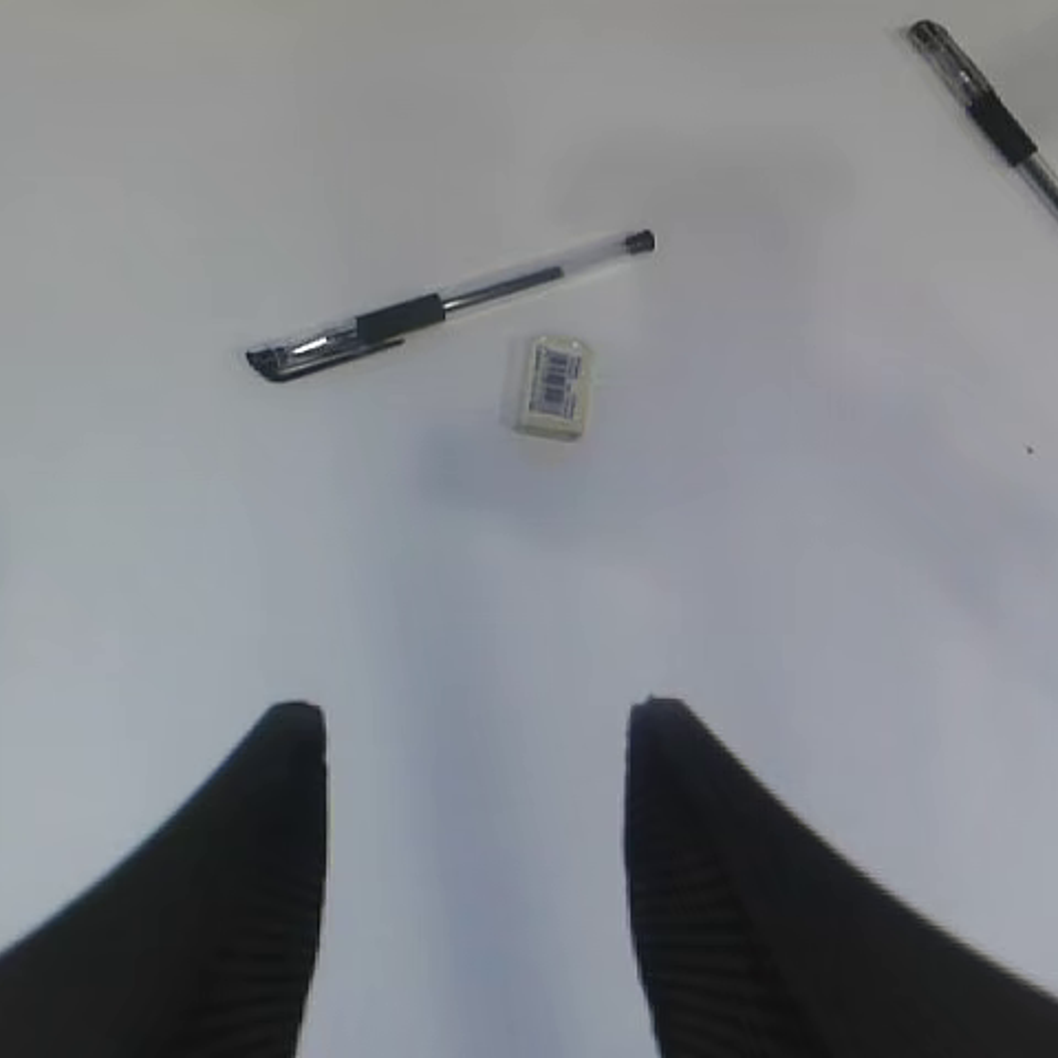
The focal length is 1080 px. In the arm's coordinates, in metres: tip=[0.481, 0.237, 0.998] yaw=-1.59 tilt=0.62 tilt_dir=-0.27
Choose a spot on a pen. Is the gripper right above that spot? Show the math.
Pen: at (448, 305)
Going straight down, the gripper lands at: (346, 757)
Gap right in the image ≈ 0.030 m
Gap up in the image ≈ 0.152 m
Image right, in the arm's axes = (cos(yaw), sin(yaw)) = (cos(-1.59), sin(-1.59)) = (-0.019, -1.000)
Image up, in the arm's axes = (-sin(yaw), cos(yaw)) = (1.000, -0.019)
Move = gap right * image right + gap up * image up = 0.030 * (-0.019, -1.000) + 0.152 * (1.000, -0.019) = (0.151, -0.033) m
Goal = tip + move = (0.481, 0.237) + (0.151, -0.033) = (0.632, 0.204) m
Distance to move = sqrt(0.151^2 + (-0.033)^2) = 0.155 m
Lined up (within 0.02 m)? 0.155 >= 0.02, so no
